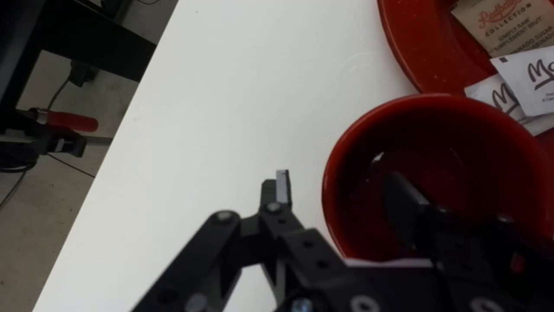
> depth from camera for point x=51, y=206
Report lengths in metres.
1.598 metres
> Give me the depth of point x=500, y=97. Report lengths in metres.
0.180 metres
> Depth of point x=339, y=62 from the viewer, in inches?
9.0 inches
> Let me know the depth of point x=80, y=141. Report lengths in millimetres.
350 millimetres
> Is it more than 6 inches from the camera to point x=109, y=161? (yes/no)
yes
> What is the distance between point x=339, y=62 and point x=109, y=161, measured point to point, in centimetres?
21.3 centimetres
